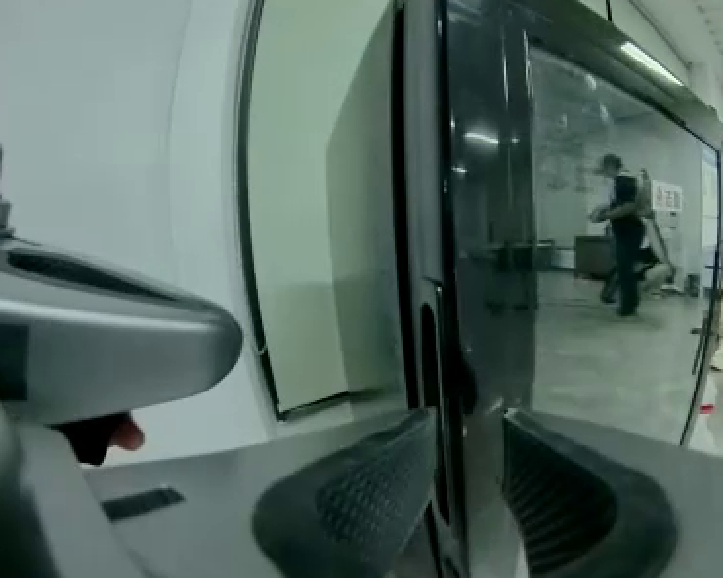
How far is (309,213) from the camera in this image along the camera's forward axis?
0.768 m

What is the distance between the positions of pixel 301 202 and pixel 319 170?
92mm

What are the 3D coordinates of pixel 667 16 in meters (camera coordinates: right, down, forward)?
(2.148, -2.161, 0.876)

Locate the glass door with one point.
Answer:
[469,247]

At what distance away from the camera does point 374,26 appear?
2.267 feet

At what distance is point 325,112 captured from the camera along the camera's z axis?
0.725 m

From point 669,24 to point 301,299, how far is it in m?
3.255

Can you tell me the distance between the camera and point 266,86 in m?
0.668

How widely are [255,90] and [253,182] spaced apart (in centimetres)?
22.8

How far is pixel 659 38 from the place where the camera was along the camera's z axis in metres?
1.055

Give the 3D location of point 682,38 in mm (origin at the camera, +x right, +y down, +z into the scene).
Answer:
(2551, -2217, 977)

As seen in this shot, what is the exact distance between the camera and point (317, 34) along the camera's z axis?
0.663 meters

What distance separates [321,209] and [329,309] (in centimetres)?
26.2

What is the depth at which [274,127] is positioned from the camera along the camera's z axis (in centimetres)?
69.8

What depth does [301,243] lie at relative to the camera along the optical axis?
0.777 m
